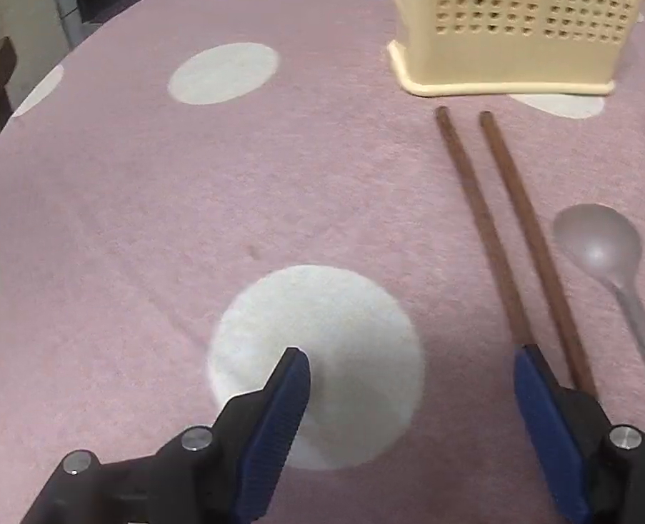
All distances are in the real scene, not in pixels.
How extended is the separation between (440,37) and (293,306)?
140 millimetres

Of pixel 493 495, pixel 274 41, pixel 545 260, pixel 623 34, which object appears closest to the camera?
pixel 493 495

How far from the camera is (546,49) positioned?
183 millimetres

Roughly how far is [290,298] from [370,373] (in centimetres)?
3.8

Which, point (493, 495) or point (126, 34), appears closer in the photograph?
point (493, 495)

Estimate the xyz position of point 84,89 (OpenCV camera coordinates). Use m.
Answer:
(-0.173, -0.114, 0.258)

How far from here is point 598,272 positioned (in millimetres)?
139

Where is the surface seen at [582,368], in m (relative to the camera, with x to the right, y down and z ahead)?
(0.081, 0.035, 0.118)

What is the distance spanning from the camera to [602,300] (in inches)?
5.22

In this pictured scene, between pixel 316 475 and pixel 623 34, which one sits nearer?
pixel 316 475

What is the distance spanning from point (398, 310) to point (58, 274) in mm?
145

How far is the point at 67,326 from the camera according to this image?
0.153 meters

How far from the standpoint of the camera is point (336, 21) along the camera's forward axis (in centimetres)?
26.9

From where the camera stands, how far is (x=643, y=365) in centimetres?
11.6

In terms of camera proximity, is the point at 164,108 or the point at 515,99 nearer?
the point at 515,99

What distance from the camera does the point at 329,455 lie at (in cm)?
11.8

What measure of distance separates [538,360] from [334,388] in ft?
0.201

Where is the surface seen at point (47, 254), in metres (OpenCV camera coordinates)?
(-0.130, -0.002, 0.176)

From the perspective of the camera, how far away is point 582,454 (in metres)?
0.063

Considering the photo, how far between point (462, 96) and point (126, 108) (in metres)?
0.194

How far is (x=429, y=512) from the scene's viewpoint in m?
0.105

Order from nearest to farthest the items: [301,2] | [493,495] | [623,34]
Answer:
[493,495], [623,34], [301,2]

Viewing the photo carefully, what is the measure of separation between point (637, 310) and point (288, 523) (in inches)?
5.41
